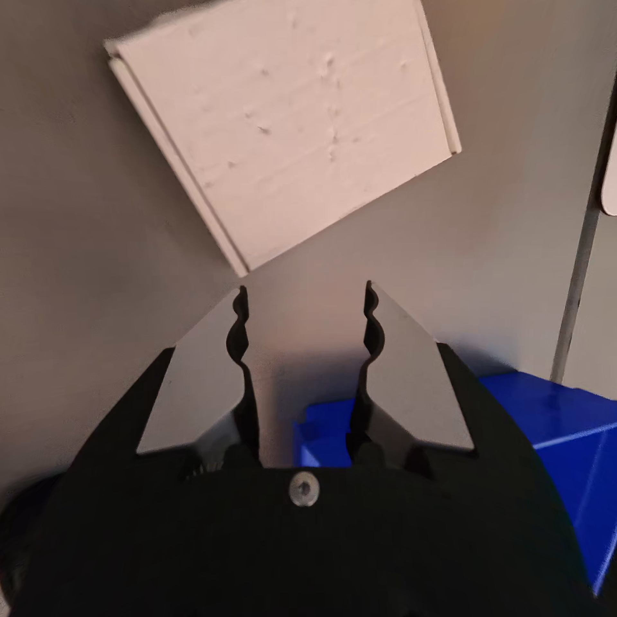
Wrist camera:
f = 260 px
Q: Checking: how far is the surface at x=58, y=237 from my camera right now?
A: Approx. 15.8 cm.
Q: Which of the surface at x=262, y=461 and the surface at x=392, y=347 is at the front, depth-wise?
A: The surface at x=392, y=347.
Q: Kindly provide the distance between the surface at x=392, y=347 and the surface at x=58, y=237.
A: Approx. 20.2 cm.
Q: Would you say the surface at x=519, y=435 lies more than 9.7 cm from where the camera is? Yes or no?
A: No.
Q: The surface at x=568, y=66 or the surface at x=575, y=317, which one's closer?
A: The surface at x=568, y=66.
